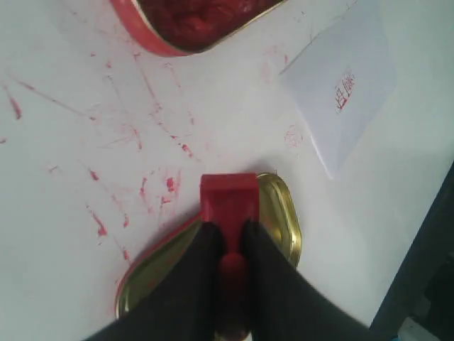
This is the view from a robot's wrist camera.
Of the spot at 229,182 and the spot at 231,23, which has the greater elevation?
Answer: the spot at 229,182
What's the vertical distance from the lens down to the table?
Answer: 164 mm
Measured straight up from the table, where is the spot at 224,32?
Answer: 19 mm
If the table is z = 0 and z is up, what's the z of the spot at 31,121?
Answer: 0 mm
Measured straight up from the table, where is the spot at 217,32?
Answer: 18 mm
